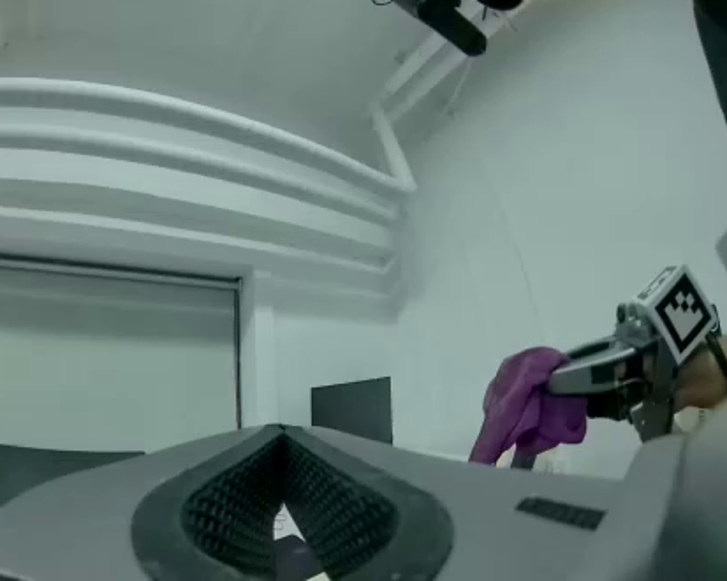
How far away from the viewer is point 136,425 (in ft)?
2.539

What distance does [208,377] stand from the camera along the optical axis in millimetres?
1077

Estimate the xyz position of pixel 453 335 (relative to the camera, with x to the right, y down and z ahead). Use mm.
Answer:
(563, 273, 1683)

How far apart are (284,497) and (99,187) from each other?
1268mm

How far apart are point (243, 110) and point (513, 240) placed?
73.26 inches

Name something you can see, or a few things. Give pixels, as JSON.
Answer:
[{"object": "cloth", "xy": [528, 404]}]

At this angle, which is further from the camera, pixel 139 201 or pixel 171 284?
pixel 171 284

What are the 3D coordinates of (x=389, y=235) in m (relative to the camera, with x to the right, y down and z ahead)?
(0.199, -0.402, 1.970)

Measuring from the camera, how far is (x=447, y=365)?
1.667 m

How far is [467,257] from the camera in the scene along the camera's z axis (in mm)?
1694

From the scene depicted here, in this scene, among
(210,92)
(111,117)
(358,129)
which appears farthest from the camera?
(358,129)

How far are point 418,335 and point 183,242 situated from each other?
5.017 ft

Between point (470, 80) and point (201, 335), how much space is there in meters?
2.483

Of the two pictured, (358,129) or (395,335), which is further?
(358,129)

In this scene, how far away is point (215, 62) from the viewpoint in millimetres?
1299

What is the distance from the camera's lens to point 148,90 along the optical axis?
3.256ft

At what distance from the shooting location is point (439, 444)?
1580mm

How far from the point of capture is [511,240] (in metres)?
1.514
